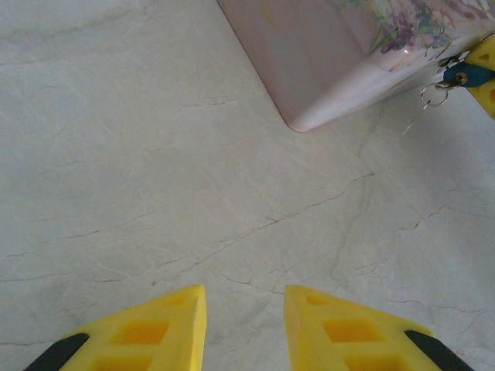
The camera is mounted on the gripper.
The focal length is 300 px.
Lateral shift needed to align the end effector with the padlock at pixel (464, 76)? Just about 14.0 centimeters to the right.
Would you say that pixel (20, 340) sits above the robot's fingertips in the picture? No.
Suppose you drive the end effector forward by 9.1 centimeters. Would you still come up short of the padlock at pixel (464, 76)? Yes
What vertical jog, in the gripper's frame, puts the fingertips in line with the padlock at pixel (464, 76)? A correction of 5.2 centimeters up.
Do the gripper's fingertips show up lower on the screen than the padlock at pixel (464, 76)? Yes.
